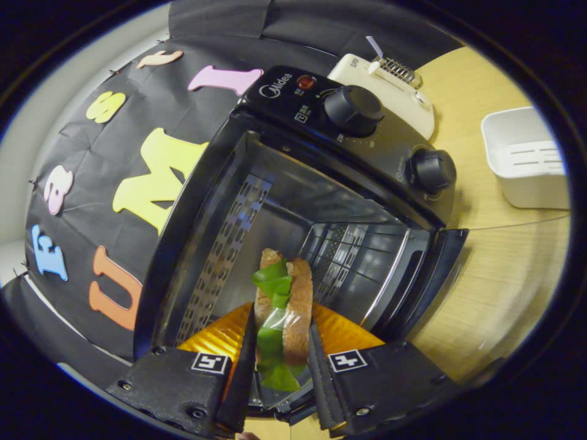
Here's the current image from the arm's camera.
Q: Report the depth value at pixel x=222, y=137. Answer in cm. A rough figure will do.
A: Roughly 9 cm
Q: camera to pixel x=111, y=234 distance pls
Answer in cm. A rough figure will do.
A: Roughly 45 cm
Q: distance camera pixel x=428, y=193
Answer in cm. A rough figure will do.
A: Roughly 11 cm
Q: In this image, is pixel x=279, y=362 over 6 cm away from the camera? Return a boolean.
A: True
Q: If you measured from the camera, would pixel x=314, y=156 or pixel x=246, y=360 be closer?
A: Pixel x=246, y=360
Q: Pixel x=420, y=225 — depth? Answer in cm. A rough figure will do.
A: Roughly 13 cm
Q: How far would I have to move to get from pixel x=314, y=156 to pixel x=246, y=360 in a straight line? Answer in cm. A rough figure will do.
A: Roughly 12 cm
